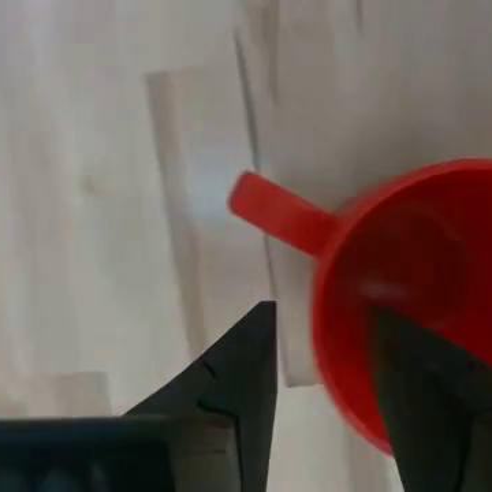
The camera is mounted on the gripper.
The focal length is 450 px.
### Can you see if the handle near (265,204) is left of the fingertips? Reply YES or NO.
YES

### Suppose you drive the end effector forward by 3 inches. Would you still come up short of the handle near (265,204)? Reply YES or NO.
NO

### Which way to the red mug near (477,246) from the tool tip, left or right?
right

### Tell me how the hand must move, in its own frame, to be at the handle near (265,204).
left by 0.018 meters / up by 0.021 meters / forward by 0.031 meters

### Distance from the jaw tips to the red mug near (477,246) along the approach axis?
0.065 meters

